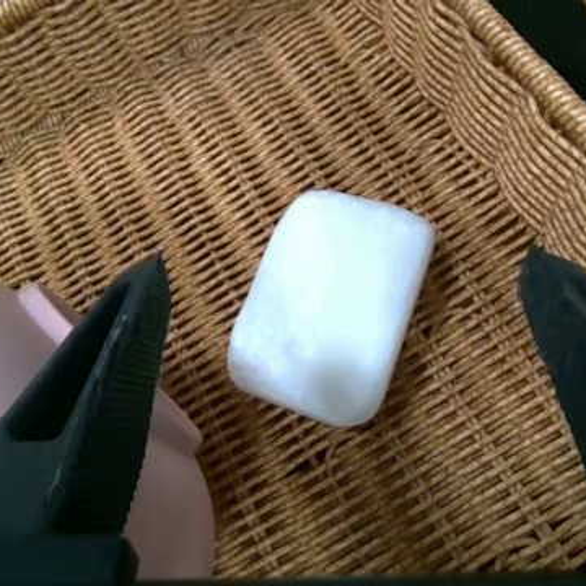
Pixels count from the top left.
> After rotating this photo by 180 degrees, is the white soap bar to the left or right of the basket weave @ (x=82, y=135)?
Left.
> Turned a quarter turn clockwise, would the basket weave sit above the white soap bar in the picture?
Yes.
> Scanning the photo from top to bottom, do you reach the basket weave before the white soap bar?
Yes.
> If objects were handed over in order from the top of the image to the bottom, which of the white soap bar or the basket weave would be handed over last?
The white soap bar.
